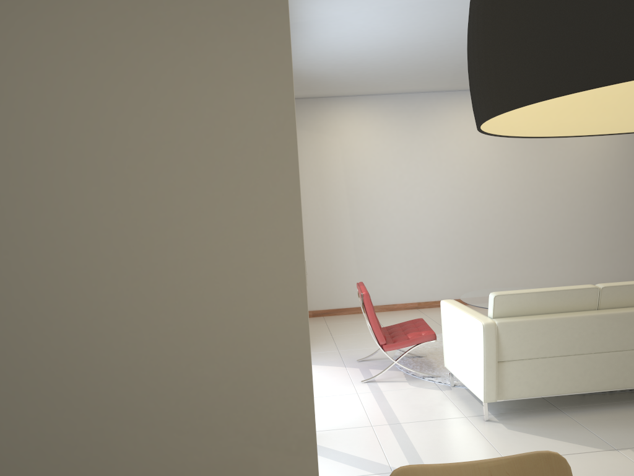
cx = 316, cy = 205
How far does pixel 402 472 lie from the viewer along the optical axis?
1469mm

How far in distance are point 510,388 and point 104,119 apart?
3.25 m

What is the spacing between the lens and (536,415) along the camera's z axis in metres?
3.96

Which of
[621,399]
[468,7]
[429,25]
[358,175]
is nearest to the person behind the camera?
[621,399]

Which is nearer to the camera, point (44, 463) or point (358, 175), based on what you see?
point (44, 463)

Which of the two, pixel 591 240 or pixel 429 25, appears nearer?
pixel 429 25

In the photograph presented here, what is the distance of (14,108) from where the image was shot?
6.77 ft

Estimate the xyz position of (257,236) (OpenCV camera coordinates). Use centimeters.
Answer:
(-23, 12, 213)

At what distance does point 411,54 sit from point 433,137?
2.34 metres

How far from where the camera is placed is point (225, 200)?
2121 millimetres

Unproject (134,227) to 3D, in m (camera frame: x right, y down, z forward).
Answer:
(-0.70, 0.08, 2.09)

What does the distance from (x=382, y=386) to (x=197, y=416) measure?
299 centimetres

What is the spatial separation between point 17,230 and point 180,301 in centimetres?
66

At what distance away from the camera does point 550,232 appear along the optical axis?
826cm

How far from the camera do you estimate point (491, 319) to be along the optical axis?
3848 millimetres

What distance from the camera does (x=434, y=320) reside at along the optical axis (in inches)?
287

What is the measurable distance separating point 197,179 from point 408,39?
3900 millimetres

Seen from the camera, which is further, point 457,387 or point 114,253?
point 457,387

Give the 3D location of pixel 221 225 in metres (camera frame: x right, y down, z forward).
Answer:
(-0.37, 0.08, 2.12)

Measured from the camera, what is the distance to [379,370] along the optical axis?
527 centimetres

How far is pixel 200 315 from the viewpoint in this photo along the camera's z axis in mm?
2113

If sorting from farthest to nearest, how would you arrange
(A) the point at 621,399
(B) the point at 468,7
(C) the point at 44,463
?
(B) the point at 468,7 → (A) the point at 621,399 → (C) the point at 44,463

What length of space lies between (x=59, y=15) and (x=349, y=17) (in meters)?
3.01
